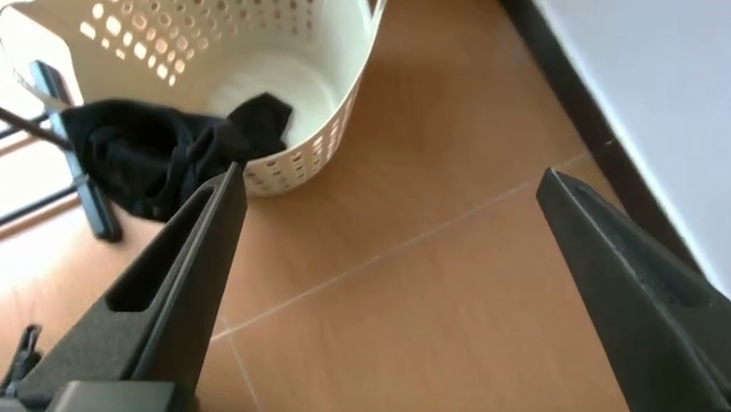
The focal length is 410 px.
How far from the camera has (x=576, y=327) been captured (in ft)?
2.556

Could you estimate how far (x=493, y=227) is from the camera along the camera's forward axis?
2.591 ft

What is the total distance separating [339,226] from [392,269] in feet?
0.418

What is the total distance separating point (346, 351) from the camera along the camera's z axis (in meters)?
0.729

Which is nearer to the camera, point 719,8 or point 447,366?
point 719,8

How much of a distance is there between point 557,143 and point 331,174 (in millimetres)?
468

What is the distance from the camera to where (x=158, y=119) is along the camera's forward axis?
467mm

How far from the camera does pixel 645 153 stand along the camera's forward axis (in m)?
0.700

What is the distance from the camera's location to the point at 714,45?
537 millimetres

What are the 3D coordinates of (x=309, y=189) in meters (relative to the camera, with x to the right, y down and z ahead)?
(-0.104, -0.031, 0.762)

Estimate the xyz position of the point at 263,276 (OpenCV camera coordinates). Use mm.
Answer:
(-184, 127, 734)

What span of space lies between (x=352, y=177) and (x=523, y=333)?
0.440 m

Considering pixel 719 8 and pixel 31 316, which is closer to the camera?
pixel 719 8

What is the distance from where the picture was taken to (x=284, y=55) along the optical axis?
77.8cm

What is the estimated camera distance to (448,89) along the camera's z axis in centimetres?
82.2

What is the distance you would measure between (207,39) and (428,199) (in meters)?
0.499

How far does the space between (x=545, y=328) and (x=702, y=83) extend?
1.567 ft

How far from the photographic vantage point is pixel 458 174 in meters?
0.798

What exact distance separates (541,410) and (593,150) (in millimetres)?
506

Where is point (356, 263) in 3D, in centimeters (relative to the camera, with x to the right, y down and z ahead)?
(-1.7, 10.6, 75.2)
